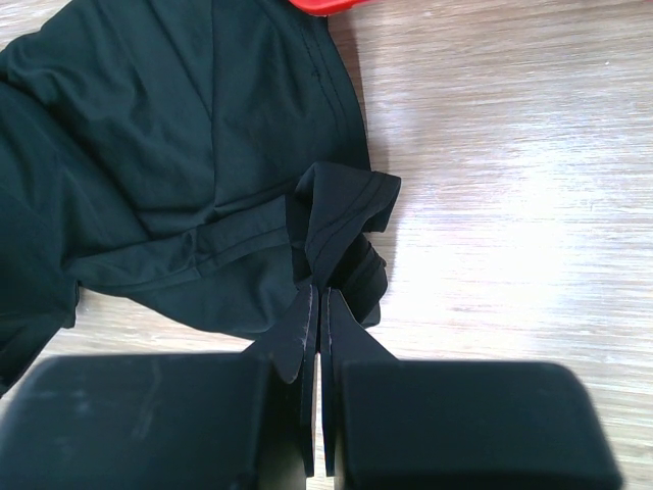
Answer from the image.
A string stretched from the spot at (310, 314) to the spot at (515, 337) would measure 23.7 centimetres.
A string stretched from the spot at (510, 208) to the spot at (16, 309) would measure 42.6 centimetres.
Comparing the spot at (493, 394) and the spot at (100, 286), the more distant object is the spot at (100, 286).
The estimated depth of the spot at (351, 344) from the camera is 8.8 centimetres.
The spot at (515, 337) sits 29.1 centimetres from the camera.
